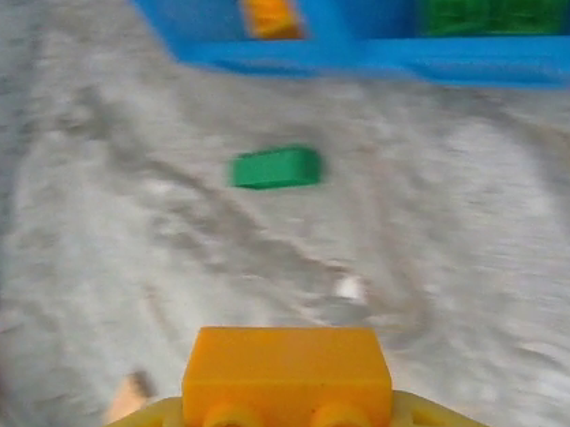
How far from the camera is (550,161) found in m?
0.280

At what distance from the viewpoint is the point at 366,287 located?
34.5 cm

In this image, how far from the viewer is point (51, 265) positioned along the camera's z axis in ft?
2.025

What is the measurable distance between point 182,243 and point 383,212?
20.1 centimetres

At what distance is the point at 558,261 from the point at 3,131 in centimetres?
69.4

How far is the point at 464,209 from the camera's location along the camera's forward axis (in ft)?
1.010

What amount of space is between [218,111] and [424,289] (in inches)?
9.06

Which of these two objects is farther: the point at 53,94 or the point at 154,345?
the point at 53,94

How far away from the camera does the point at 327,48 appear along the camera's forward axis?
0.292m

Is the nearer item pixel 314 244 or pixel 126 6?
pixel 314 244

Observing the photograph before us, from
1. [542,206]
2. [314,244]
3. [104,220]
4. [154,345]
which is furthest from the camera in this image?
[104,220]

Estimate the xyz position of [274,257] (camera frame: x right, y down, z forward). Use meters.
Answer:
(-0.008, 0.033, 0.397)

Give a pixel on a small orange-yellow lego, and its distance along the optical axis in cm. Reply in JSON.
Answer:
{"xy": [284, 403], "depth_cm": 7.7}

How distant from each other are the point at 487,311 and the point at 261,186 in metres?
0.174

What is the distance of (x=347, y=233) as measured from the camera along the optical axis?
0.358m

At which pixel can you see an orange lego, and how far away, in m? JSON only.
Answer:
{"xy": [287, 374], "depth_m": 0.079}

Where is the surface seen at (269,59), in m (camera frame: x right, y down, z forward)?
(-0.010, -0.097, 0.336)

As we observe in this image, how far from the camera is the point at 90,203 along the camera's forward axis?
0.570 metres

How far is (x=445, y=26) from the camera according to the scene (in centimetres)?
30.0
